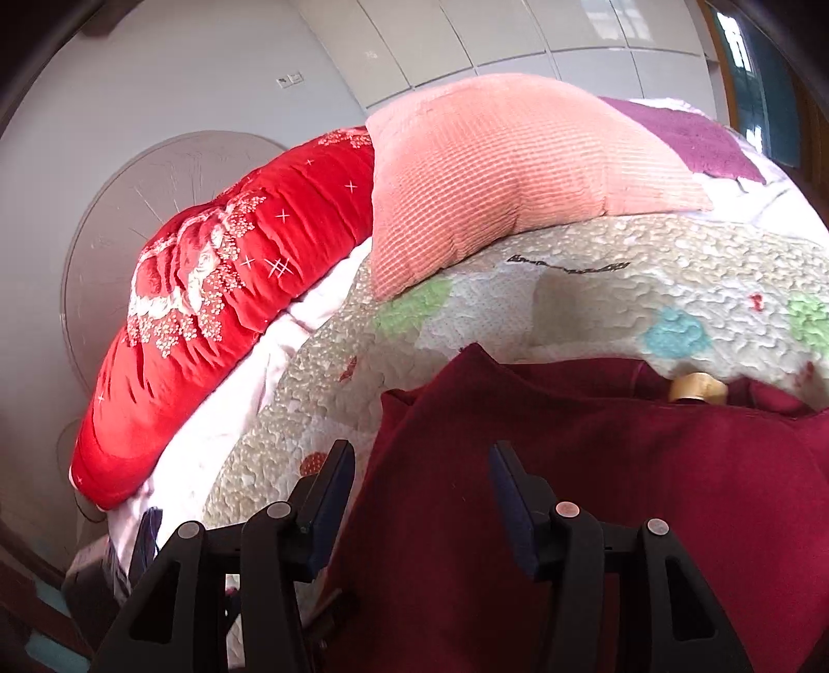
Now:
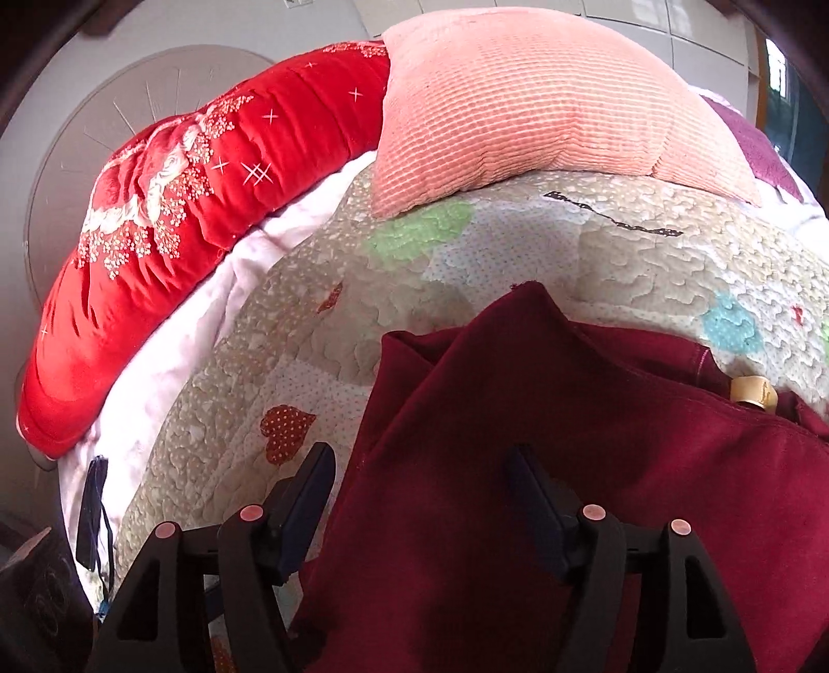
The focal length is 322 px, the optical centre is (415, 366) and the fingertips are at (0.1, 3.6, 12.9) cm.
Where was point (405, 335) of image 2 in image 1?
[397, 391]
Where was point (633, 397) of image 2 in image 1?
[570, 417]
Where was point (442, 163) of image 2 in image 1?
[420, 251]
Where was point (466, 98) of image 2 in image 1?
[429, 192]
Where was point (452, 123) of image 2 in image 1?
[422, 217]
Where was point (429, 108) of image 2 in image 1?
[403, 205]
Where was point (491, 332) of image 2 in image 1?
[449, 382]
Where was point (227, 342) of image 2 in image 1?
[269, 408]
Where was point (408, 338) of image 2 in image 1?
[399, 393]
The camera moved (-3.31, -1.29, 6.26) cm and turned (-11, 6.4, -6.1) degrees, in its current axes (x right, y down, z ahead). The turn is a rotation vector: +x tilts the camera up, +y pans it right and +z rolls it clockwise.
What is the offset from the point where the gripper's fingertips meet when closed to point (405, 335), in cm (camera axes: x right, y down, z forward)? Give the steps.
Match in image 1: (397, 391)
Lens distortion: small
Without the rotation = (397, 391) rotated by (11, -6.4, 6.1) degrees = (361, 325)
Disparity in x = 361 - 405 = -44 px
Pixels from centre = 361 - 415 = -54 px
Depth = (focal length · move right - pixels from centre · move ahead) / disparity = (322 · (-3.31) - (-54) · 6.26) / (-44) = (-1065.82 - (-338.04)) / (-44) = -727.78 / (-44) = 16.5 cm
Right of the camera = (x - centre x) · depth / focal length = (405 - 415) · 16.5 / 322 = -0.5 cm
Down from the camera = (y - centre y) · depth / focal length = (335 - 366) · 16.5 / 322 = -1.6 cm
From the fingertips = (right, down, depth) - fingertips = (-0.5, -1.6, 16.5) - (0.1, 3.6, 12.9) = (-0.6, -5.2, 3.6) cm
Would closing now pinch that exact spot? no
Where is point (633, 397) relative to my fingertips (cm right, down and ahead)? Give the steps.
Match in image 1: (570, 417)
Lens distortion: too large to triangulate
Depth by eye ≈ 11.1 cm
Right of the camera ≈ 9.1 cm
Down from the camera ≈ 1.3 cm
From the fingertips = (right, down, depth) - fingertips = (9.1, 1.3, 11.1) - (0.1, 3.6, 12.9) = (9.0, -2.3, -1.8) cm
Would closing now pinch that exact spot? no
